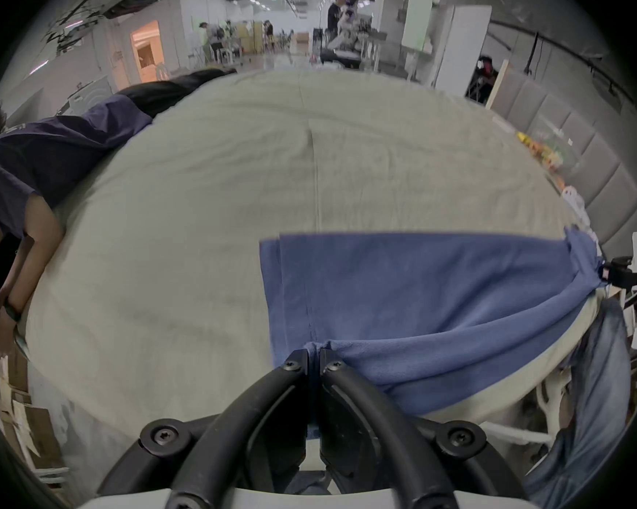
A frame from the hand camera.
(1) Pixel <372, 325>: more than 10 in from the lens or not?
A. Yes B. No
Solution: B
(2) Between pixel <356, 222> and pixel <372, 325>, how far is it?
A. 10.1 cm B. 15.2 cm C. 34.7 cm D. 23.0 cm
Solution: A
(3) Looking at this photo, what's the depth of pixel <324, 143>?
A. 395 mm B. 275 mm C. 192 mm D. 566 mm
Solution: B
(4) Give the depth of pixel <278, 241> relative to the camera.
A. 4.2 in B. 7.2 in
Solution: B
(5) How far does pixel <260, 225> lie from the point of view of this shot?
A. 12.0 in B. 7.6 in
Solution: B
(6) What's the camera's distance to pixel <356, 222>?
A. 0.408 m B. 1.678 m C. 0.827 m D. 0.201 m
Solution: D
